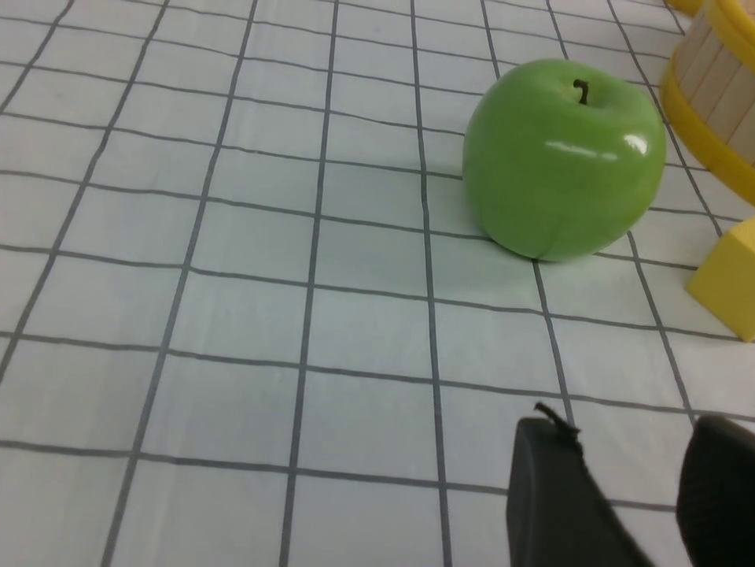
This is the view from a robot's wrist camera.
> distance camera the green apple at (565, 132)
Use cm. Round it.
Around 26 centimeters.
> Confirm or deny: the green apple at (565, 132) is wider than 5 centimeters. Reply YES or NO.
YES.
